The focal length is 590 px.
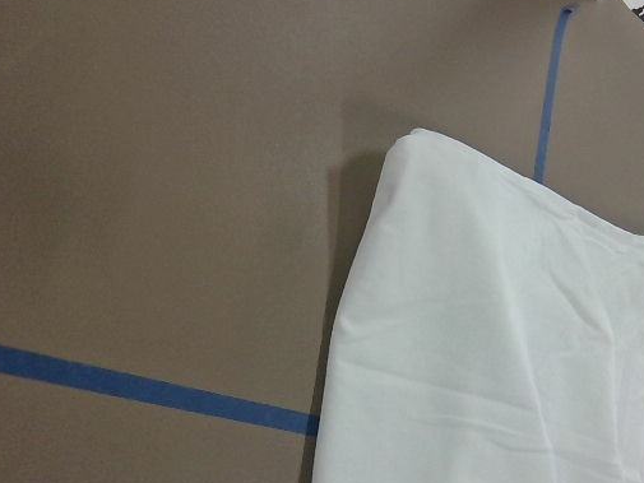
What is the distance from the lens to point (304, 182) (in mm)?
312

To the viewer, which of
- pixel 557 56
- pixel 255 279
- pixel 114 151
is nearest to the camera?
pixel 114 151

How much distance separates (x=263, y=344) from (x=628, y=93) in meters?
0.39

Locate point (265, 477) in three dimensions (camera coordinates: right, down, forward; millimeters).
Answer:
(-26, 111, 282)

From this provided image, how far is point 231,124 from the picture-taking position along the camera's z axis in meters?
0.29

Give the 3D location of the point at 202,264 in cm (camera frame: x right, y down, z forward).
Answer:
(-5.5, 1.1, 27.8)

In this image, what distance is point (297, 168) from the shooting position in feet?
1.02

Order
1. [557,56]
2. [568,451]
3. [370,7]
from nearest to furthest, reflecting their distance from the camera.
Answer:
[370,7] < [568,451] < [557,56]

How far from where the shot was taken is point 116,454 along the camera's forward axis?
0.25 meters

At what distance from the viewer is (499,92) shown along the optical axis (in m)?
0.40

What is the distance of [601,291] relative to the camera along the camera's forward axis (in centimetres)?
43.5

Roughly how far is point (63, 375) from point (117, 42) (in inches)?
5.72

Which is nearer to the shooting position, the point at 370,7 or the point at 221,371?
the point at 221,371

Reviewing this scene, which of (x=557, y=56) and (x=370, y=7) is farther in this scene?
(x=557, y=56)

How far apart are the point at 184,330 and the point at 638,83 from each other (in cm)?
44.6

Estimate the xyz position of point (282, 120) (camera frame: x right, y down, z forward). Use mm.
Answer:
(-20, -63, 309)

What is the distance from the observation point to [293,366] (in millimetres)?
297

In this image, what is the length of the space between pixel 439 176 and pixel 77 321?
0.707 feet

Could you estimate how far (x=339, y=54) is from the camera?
13.15 inches

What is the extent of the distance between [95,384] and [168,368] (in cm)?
3.0

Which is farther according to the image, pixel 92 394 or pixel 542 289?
pixel 542 289

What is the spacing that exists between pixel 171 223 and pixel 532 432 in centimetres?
26.2

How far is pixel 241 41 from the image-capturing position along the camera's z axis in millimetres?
302
